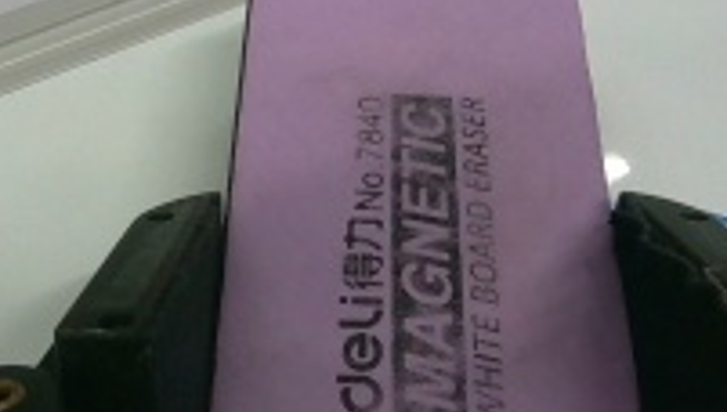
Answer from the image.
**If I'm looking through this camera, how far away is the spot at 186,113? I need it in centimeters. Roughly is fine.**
14 centimeters

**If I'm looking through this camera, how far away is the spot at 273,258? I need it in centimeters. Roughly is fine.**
9 centimeters

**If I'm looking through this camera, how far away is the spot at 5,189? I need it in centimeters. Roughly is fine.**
13 centimeters

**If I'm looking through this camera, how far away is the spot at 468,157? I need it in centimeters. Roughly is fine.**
9 centimeters

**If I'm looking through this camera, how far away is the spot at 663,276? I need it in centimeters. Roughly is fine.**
8 centimeters

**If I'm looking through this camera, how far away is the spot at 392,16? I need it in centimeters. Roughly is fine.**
10 centimeters

